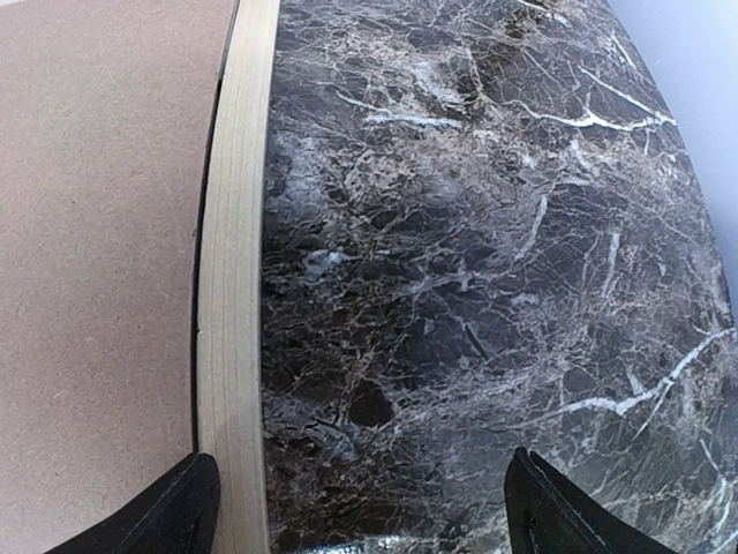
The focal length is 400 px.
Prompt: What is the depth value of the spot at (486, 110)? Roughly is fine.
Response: I'd say 18 cm.

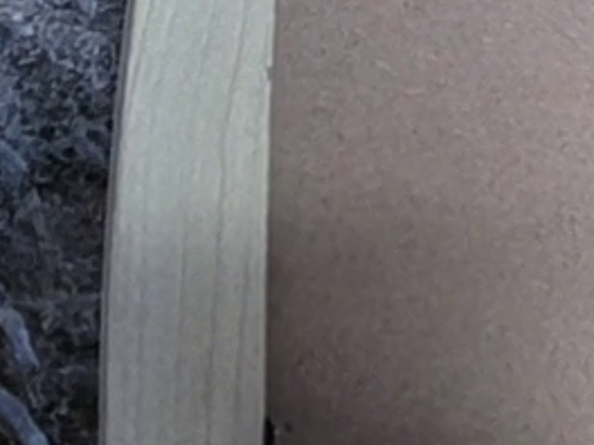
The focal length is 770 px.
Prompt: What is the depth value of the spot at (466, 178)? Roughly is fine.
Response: I'd say 12 cm.

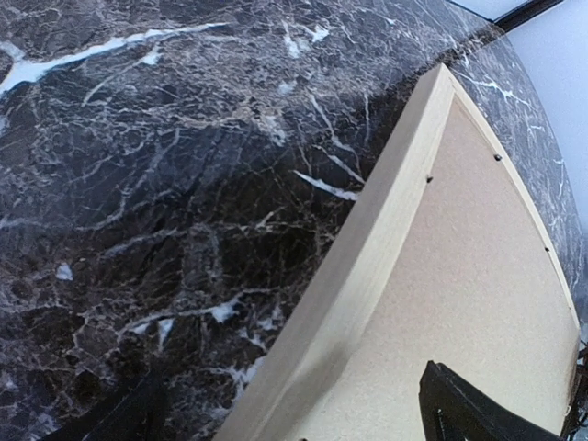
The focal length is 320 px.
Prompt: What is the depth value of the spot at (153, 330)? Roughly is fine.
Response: I'd say 10 cm.

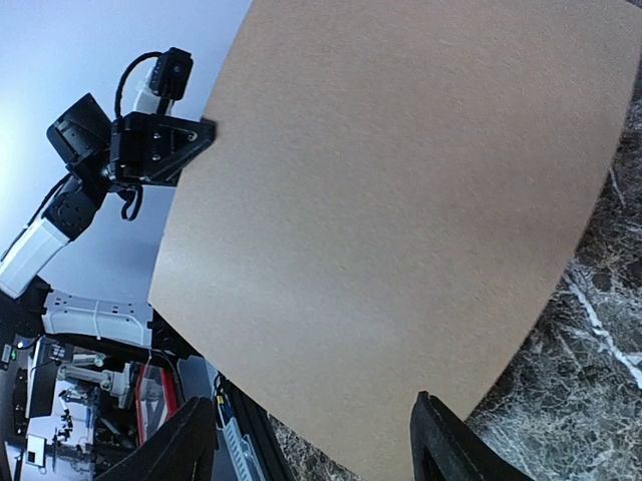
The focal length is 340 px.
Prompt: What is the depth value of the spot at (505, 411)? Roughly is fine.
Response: I'd say 20 cm.

